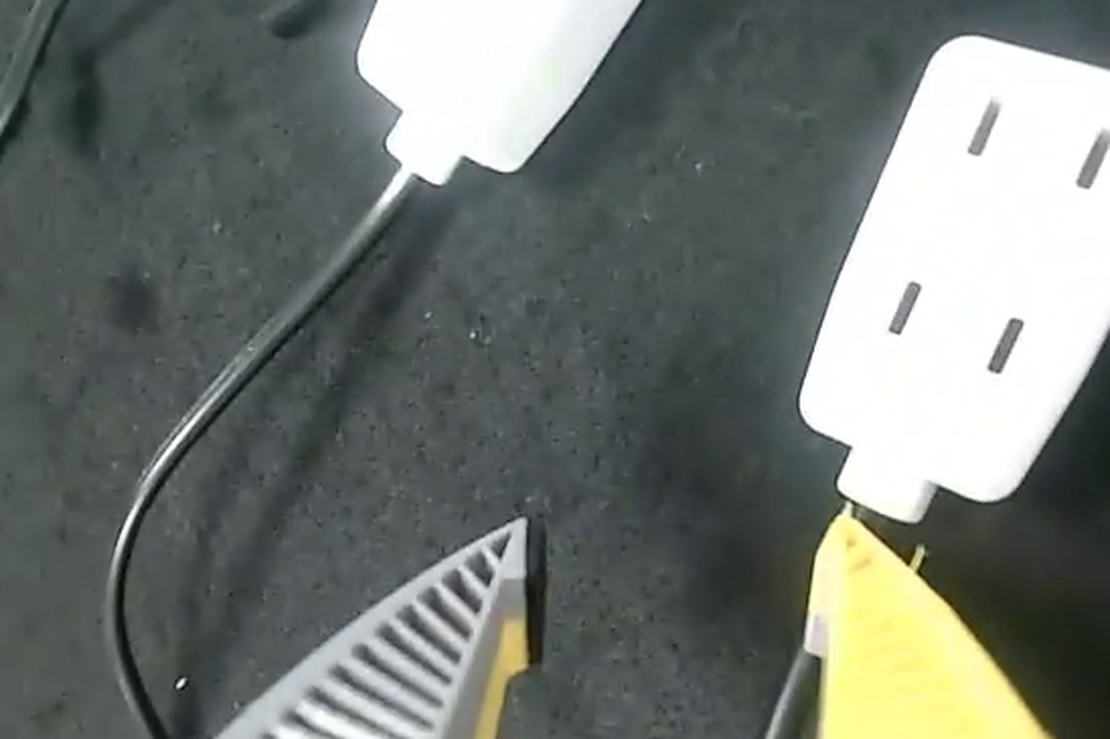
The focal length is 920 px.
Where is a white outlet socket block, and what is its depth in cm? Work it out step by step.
Position in the image: (1007, 266)
Edges: (888, 518), (1082, 64)
Apparent size = √((1082 − 888)² + (518 − 64)²) = 494 px
Actual size ≈ 5.7 cm
Distance = focal length × actual size ÷ apparent size = 920 × 5.7 ÷ 494 = 10.6 cm
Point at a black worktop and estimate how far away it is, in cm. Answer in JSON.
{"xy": [624, 337], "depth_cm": 14.4}
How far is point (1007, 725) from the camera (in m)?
0.087
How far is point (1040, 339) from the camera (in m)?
0.104
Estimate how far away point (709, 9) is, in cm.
13.8
